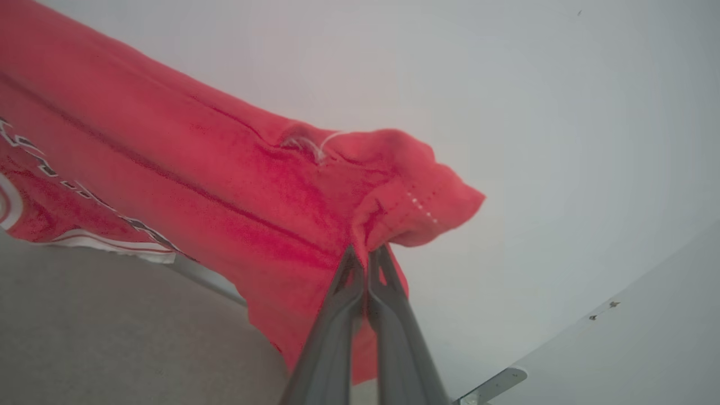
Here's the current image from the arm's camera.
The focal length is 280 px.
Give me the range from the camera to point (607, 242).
~344mm
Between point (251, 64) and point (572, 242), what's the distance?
~429mm
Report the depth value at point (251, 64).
~300mm
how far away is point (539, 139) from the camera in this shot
~321mm
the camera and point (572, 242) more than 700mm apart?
no
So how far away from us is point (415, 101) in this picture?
~327mm
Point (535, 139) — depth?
~321mm
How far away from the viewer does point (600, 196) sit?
~327mm
